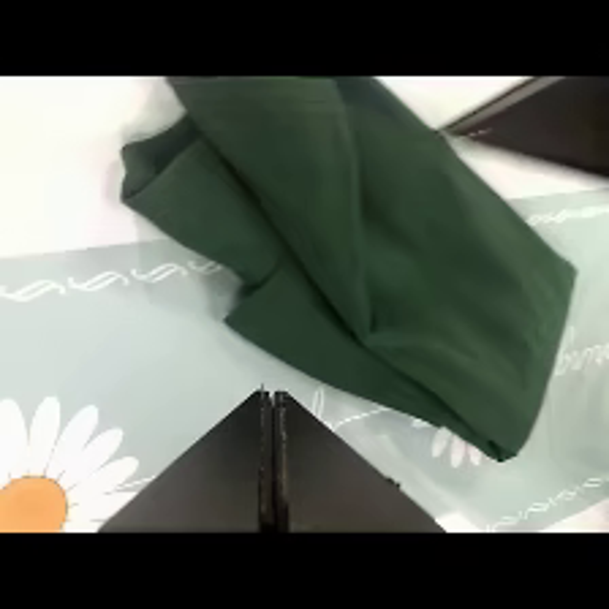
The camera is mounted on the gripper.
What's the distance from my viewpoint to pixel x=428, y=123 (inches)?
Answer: 18.0 in
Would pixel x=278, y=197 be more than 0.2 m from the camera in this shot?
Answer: yep
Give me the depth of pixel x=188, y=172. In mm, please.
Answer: 358 mm
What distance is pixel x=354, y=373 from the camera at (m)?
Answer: 0.413 m
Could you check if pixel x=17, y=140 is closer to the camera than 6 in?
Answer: nope
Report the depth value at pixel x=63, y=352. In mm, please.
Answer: 343 mm
